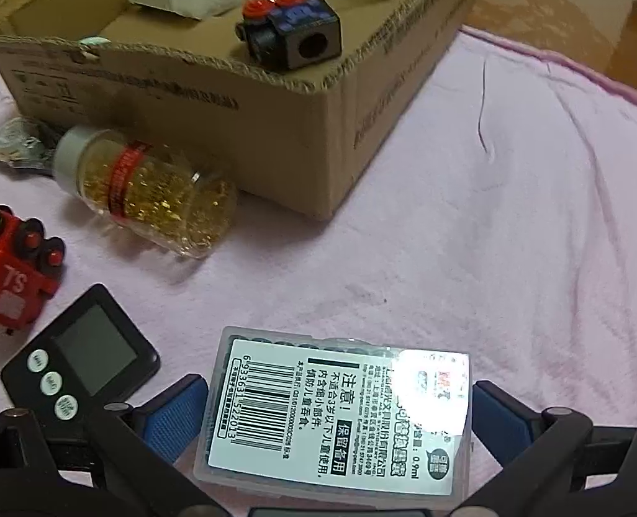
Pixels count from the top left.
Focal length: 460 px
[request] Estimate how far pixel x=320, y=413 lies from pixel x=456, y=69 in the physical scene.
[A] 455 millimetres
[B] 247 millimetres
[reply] B
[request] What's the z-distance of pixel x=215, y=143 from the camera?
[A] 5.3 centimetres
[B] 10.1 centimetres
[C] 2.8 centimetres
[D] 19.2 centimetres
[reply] D
